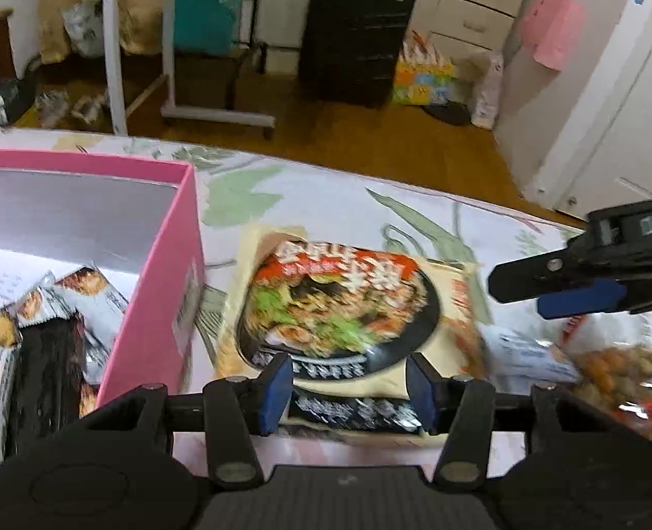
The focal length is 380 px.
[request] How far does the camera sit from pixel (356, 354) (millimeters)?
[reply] 219
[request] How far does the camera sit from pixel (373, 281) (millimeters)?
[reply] 245
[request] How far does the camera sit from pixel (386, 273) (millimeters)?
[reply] 250
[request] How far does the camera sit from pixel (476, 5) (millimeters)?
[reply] 1220
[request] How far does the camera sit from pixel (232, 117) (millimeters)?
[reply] 1131
